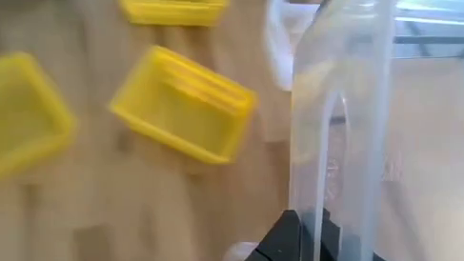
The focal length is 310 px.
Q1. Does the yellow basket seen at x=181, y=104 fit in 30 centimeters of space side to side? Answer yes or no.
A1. yes

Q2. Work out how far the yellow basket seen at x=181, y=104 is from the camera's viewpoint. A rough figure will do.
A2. about 45 centimeters

